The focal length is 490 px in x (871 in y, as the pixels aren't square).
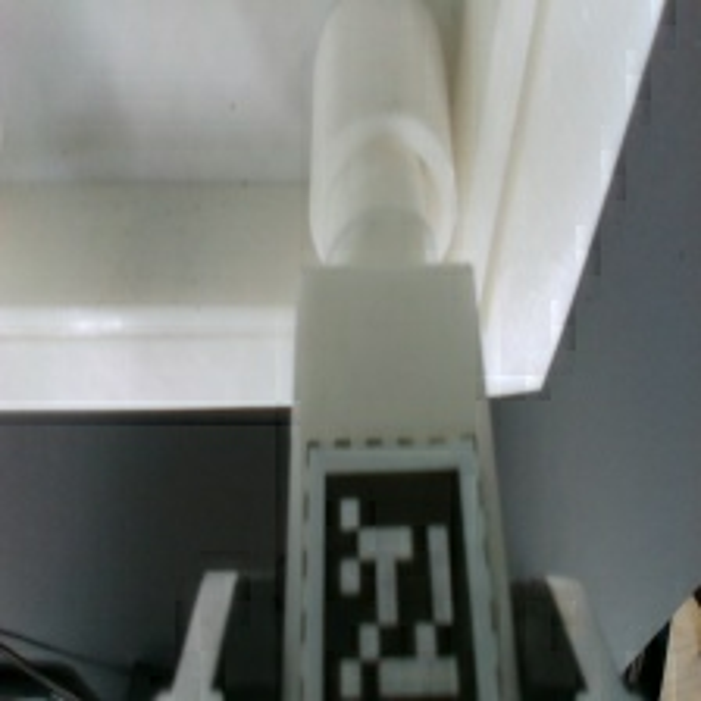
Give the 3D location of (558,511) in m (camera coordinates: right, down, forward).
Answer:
(0.102, 0.047, 0.249)

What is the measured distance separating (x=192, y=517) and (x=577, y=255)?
0.20m

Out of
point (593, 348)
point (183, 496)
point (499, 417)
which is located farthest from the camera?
point (183, 496)

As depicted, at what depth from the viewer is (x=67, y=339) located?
0.433 ft

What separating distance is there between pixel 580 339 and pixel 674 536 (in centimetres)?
13.4

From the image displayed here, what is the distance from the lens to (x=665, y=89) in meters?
0.13

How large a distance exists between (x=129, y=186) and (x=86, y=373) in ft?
0.10

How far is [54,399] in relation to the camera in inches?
5.65

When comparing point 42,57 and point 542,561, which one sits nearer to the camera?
point 42,57

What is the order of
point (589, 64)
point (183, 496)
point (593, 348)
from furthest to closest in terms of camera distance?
point (183, 496) > point (593, 348) > point (589, 64)

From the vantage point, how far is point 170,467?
0.23 meters

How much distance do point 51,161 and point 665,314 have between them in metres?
0.20

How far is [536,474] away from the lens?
23.0 cm

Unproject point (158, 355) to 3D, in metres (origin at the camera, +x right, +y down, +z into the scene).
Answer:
(-0.054, 0.002, 0.135)

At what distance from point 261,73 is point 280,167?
1.7cm

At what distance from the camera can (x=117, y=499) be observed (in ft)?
0.79

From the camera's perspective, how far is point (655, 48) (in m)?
0.13

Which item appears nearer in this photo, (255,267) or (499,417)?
(255,267)

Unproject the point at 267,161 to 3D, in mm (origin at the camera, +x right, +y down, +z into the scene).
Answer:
(-25, -29, 138)

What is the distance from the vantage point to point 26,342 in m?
0.13

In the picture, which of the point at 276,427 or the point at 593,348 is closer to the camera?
the point at 593,348

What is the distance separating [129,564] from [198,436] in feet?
0.33

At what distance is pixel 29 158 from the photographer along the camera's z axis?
0.14m
